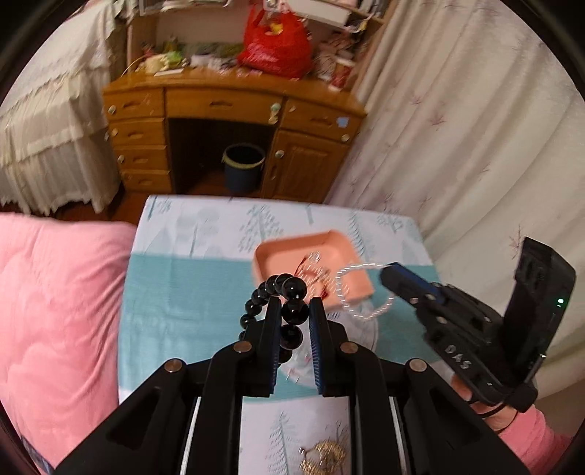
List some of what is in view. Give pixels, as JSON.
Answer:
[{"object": "black bead bracelet", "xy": [278, 288]}]

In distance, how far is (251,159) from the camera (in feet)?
4.133

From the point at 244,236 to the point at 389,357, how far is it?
342 mm

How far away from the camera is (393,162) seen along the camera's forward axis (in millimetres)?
644

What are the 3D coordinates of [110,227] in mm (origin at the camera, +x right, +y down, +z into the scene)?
(-485, -55, 461)

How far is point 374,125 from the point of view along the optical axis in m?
0.762

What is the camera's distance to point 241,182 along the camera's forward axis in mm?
1219

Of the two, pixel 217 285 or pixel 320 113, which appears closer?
pixel 217 285

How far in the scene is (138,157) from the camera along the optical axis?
86.9 centimetres

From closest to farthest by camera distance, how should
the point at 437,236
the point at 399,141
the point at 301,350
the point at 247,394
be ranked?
the point at 247,394 → the point at 301,350 → the point at 437,236 → the point at 399,141

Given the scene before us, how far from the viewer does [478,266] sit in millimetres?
370

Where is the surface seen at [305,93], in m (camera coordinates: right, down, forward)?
(0.057, -0.611, 0.738)

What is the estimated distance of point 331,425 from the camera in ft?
0.852

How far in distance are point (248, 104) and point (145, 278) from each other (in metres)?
0.752

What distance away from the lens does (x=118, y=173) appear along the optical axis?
38.24 inches

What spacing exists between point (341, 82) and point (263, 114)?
0.420m

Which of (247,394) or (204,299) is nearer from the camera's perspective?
(247,394)

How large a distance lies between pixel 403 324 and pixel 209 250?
0.387m
